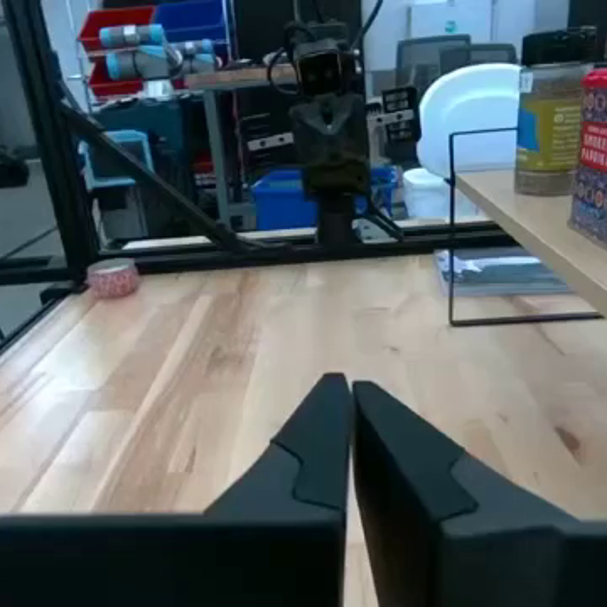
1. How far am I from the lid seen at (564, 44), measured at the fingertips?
13.2 inches
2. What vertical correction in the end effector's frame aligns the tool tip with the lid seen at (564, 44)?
up 3.6 inches
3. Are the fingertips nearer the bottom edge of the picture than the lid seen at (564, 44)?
yes
